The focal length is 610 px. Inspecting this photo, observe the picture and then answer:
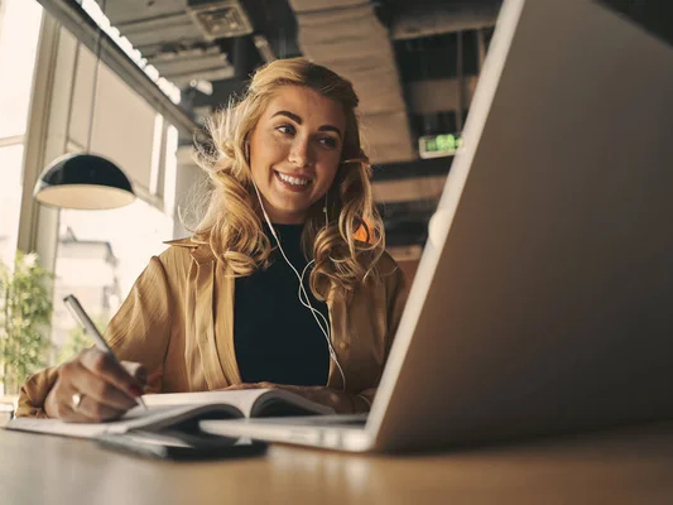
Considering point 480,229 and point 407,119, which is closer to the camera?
point 480,229

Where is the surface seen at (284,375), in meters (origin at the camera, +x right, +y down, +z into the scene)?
(-0.13, 0.30, 1.49)

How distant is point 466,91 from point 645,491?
699cm

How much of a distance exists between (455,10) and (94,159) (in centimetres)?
337

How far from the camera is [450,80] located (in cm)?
696

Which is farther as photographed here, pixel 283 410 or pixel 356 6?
pixel 356 6

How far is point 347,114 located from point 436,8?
13.2 feet

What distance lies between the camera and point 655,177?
20.0 inches

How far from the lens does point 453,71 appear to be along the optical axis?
6.89 m

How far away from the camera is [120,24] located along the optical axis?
18.6 feet

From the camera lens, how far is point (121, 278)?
715 centimetres

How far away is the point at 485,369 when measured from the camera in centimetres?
48

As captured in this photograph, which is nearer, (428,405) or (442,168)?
(428,405)

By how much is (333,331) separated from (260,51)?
5433 mm

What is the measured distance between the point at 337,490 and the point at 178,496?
0.32 feet

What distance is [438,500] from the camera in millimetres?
346

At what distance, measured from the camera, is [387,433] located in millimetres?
467

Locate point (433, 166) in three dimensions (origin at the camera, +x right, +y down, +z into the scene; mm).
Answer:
(1366, -1216, 8635)

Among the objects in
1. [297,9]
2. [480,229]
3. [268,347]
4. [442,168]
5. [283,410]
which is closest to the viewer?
[480,229]

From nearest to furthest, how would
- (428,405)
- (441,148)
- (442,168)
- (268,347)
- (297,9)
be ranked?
1. (428,405)
2. (268,347)
3. (297,9)
4. (441,148)
5. (442,168)

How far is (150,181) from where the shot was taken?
8059 millimetres

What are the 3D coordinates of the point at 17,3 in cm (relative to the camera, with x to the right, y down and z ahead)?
(-320, -250, 603)

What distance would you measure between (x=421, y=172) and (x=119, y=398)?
8.22 m
